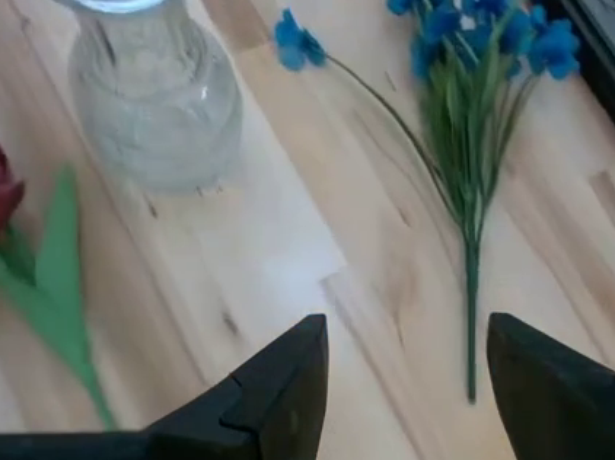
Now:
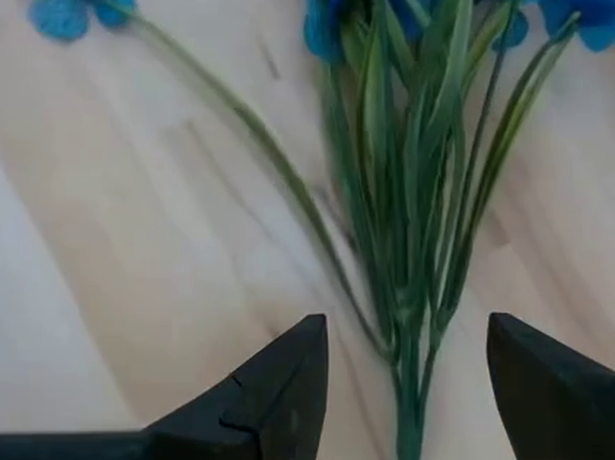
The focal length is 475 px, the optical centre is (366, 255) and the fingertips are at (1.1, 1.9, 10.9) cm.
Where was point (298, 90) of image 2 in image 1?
[405, 96]
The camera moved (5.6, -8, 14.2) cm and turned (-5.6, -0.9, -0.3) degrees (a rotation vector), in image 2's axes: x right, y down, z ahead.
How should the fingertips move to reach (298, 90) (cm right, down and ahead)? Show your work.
Match in image 1: (405, 96)
Lens distortion: small
With the camera's turn undone = (405, 96) rotated by (5.6, 0.9, 0.3) degrees = (415, 42)
Parallax in x = 415 − 298 = 117 px
Pixels from centre = 415 − 366 = 49 px
Depth = (focal length × move right − pixels from centre × move ahead) / parallax = (475 × 5.6 − 49 × 14.2) / 117 = (2660 − 695.8) / 117 = 1964.2 / 117 = 16.8 cm
Right of the camera = (x − centre x) × depth / focal length = (298 − 366) × 16.8 / 475 = -2.4 cm
Down from the camera = (y − centre y) × depth / focal length = (90 − 255) × 16.8 / 475 = -5.8 cm
From the fingertips = (right, down, depth) − fingertips = (-2.4, -5.8, 16.8) − (1.1, 1.9, 10.9) = (-3.5, -7.7, 5.9) cm
Would the fingertips close on that exact spot? no
